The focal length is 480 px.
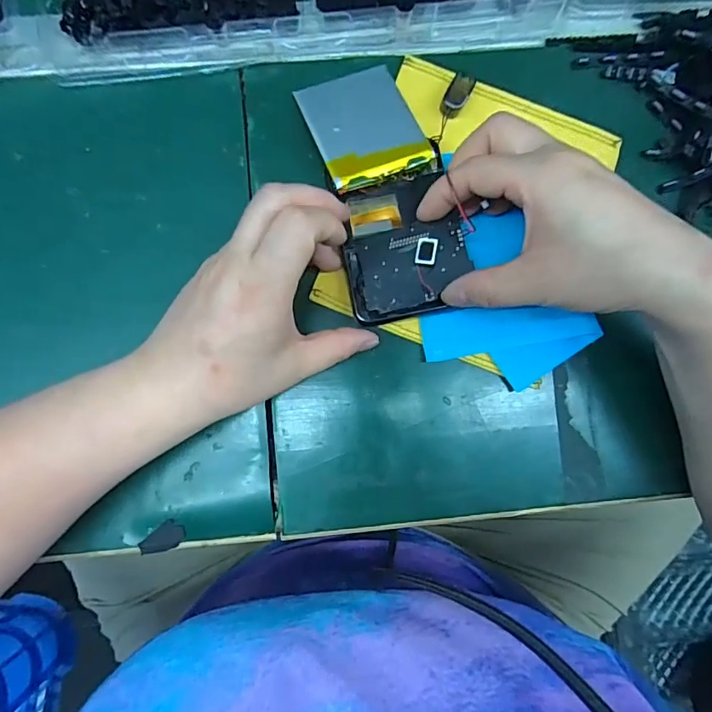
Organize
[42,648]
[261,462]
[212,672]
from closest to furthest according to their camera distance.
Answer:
[212,672] < [261,462] < [42,648]

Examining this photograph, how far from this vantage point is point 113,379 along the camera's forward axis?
0.243 meters

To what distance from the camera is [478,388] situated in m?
0.298

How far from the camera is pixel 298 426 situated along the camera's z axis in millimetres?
293

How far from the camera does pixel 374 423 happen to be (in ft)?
0.965

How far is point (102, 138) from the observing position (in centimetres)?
30.5

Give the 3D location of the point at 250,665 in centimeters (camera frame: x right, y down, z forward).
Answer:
(-4.8, 14.1, 21.8)

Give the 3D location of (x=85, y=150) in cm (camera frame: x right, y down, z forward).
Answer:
(-17.3, -13.1, 30.6)

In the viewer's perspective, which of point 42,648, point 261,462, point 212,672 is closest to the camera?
point 212,672

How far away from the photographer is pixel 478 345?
0.296 m

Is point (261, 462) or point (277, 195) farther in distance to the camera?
point (261, 462)

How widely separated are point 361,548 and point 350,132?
29.2 centimetres

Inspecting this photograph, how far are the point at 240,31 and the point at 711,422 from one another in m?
0.351

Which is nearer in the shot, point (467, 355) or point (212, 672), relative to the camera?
point (212, 672)

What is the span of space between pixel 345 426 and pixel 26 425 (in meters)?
0.166

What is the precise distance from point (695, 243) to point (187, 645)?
1.010ft

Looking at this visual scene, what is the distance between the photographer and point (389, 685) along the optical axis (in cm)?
21.7

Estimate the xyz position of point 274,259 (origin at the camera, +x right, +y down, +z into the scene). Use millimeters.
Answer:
(-37, -44, 218)

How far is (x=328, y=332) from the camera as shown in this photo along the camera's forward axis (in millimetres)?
270

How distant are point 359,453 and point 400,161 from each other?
17.6 cm

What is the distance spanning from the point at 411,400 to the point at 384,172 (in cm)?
13.7

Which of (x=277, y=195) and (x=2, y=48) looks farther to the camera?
(x=2, y=48)

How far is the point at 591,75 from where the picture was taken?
0.317 m
